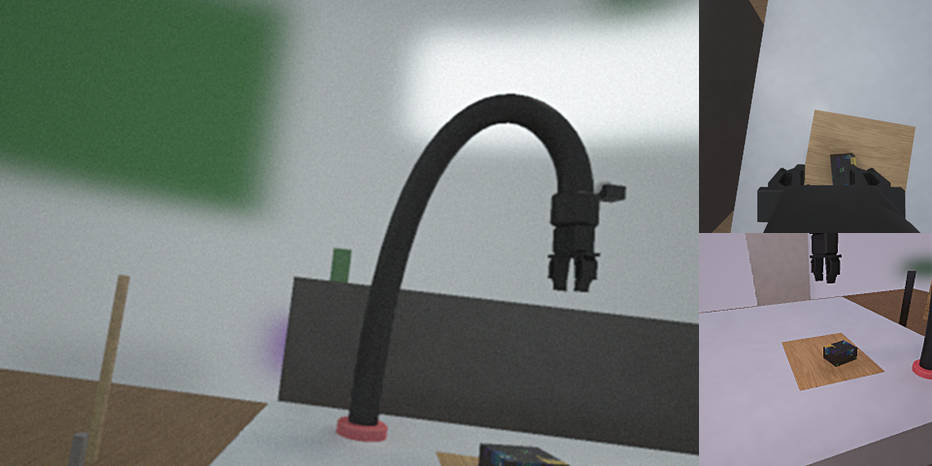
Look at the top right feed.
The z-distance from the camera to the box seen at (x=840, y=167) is 387 millimetres.
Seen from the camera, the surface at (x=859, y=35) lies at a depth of 446 millimetres.
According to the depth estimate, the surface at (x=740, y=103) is 645 millimetres from the camera.
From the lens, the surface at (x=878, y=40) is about 443 millimetres away.
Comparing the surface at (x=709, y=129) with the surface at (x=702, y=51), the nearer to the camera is the surface at (x=702, y=51).
